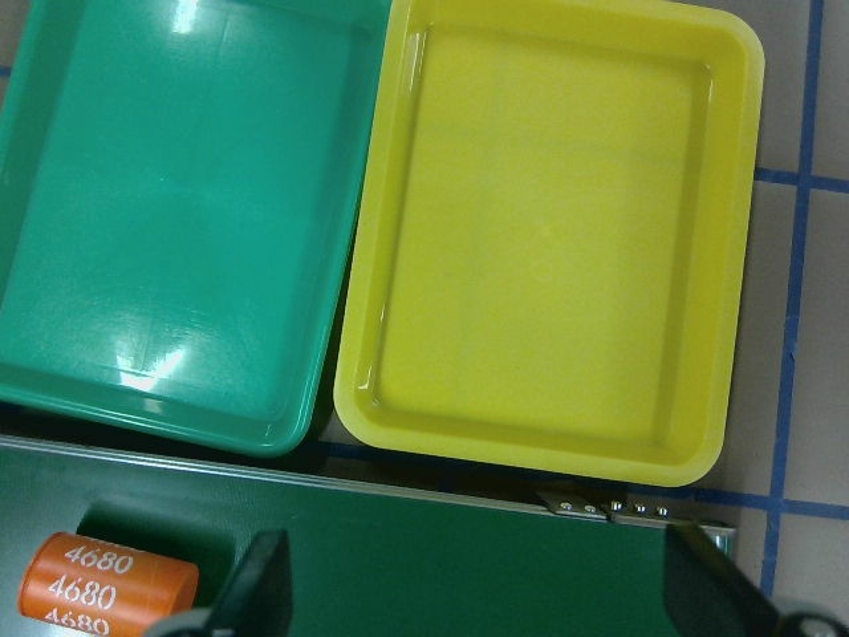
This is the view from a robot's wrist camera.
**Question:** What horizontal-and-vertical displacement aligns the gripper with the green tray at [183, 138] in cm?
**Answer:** 18.8 left / 15.5 up

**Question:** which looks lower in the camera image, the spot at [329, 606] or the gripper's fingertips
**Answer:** The spot at [329, 606]

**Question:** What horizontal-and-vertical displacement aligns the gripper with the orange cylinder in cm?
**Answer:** 19.6 left / 11.0 down

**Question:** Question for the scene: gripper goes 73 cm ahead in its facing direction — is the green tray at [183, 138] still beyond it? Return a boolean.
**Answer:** False

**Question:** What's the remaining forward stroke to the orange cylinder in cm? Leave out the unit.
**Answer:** 16.8

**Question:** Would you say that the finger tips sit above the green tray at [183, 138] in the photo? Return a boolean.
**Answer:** False

